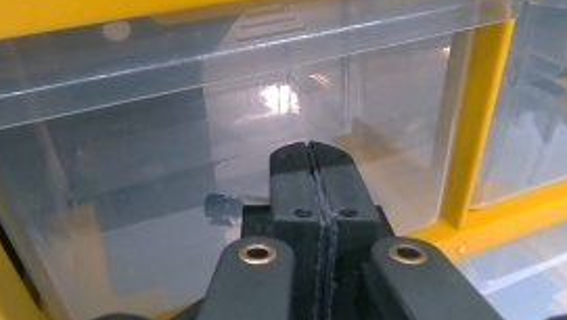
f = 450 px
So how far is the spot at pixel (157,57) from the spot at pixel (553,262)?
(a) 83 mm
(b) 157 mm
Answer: b
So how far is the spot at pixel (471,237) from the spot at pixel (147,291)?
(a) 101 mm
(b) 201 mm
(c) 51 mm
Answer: a
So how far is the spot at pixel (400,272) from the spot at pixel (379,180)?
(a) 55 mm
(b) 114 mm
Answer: a
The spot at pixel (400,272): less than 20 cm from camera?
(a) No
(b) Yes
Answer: b
